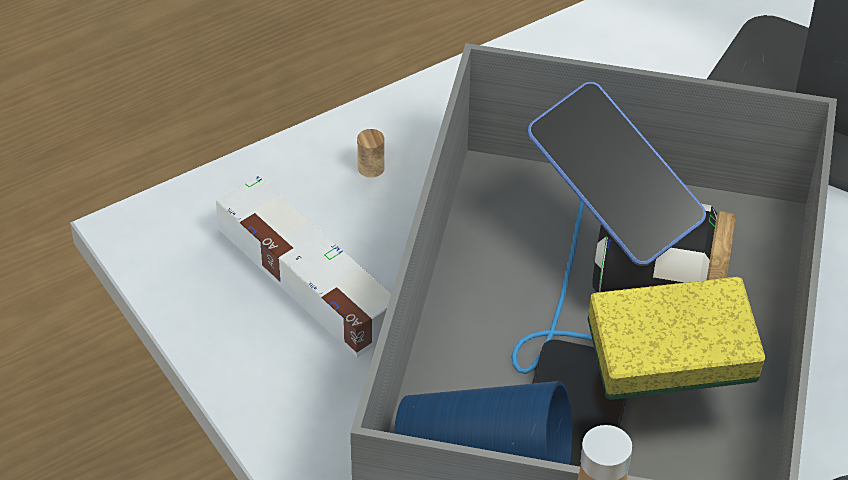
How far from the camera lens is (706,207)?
1503 millimetres

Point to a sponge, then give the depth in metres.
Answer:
(675, 338), 1.385 metres

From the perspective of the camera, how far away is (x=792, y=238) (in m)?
1.589

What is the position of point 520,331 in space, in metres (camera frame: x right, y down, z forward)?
(0.076, 0.072, 1.521)

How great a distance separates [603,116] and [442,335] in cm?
21.2

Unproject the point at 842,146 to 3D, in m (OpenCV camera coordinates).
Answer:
(0.357, -0.080, 1.651)

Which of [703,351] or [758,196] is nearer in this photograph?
[703,351]

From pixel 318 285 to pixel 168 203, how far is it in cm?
18.1

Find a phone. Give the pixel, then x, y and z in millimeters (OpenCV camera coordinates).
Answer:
[616, 173], at (148, -51, 1488)

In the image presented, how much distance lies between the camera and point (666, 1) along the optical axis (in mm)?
1789

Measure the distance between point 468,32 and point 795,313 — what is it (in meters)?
1.510

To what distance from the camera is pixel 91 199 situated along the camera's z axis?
2721 millimetres

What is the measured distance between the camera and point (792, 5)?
1787mm

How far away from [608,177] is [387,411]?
0.250m

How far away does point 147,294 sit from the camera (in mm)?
1547

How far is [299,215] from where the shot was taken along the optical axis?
5.106 feet

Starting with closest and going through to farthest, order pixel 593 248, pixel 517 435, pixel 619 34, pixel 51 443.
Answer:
pixel 517 435
pixel 593 248
pixel 619 34
pixel 51 443

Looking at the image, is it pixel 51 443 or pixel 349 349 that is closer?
pixel 349 349

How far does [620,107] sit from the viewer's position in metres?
1.580
